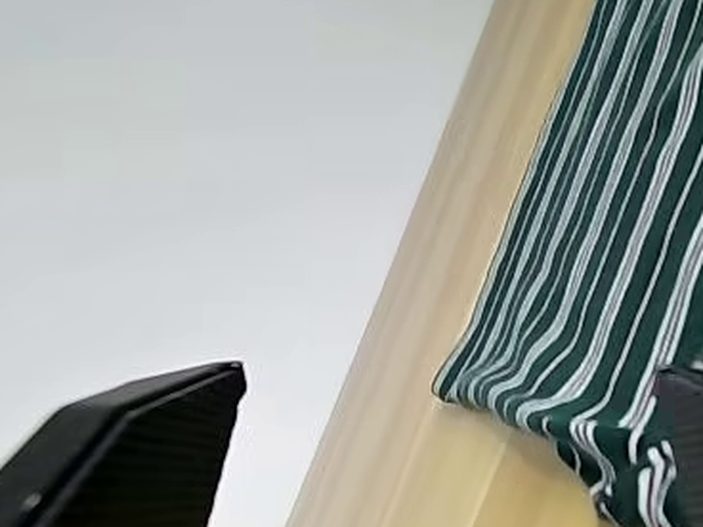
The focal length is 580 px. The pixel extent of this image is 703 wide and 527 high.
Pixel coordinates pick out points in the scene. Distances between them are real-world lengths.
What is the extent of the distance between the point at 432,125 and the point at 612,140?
0.408 metres

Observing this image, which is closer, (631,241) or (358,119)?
(631,241)

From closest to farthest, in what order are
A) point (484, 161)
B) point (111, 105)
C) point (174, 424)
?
point (174, 424) < point (484, 161) < point (111, 105)

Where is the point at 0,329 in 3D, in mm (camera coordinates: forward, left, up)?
(584, 318, -63)

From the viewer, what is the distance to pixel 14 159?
58.7cm

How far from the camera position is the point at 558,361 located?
8.40 inches

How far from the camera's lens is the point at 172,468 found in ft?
0.256

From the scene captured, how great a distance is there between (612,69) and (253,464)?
51.3 centimetres

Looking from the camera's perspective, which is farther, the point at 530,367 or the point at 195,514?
the point at 530,367

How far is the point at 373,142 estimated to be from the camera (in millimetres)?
641

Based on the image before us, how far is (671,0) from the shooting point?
25.8 cm

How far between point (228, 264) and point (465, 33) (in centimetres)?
36.4

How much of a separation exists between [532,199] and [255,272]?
1.177 ft

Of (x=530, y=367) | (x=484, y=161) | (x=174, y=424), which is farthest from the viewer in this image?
(x=484, y=161)

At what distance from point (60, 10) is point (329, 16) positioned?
247mm

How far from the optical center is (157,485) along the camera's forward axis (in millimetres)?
75

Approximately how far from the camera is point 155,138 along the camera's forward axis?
1.989ft

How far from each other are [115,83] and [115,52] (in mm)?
28

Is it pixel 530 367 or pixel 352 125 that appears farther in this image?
pixel 352 125

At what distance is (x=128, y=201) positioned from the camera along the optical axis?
0.601 meters

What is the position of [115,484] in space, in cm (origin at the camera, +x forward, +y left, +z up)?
(6.7, 2.6, -2.5)

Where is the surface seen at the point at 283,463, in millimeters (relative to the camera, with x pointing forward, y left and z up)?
(626, 72, -216)

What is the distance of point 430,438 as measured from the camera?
1.086ft
